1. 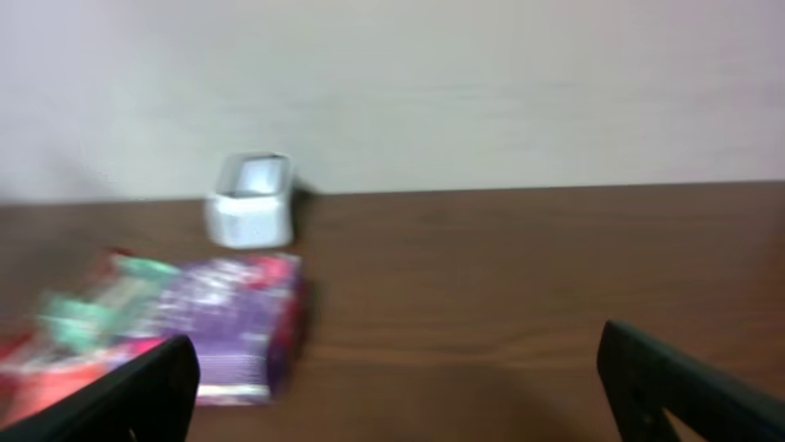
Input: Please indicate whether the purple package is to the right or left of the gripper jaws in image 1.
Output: Left.
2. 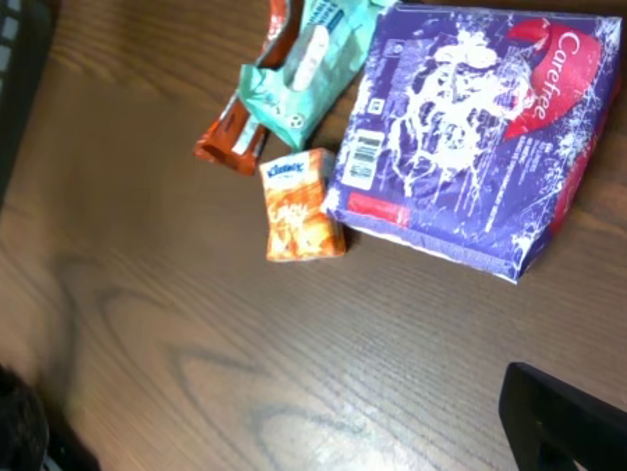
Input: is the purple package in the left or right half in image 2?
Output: Right.
